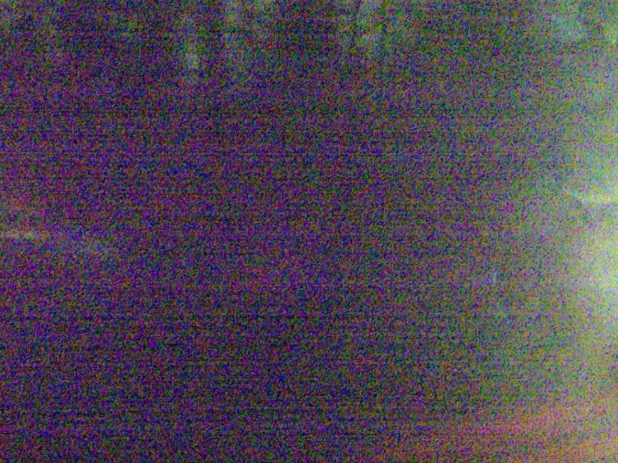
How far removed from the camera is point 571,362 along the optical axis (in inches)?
413

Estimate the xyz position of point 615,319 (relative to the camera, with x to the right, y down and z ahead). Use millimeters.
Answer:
(3314, 907, 9548)

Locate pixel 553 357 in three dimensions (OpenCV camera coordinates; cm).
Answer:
(278, 137, 1008)

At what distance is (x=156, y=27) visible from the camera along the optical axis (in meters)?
18.6

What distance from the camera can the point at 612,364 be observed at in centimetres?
927

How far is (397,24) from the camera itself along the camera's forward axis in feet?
37.1

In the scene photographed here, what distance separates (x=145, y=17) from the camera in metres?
18.5

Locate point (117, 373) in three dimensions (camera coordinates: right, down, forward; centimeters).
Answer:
(-213, 154, 1049)

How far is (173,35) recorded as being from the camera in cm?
1902

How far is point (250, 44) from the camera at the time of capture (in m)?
25.3

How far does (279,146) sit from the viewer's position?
7392 mm

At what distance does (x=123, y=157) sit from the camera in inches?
280
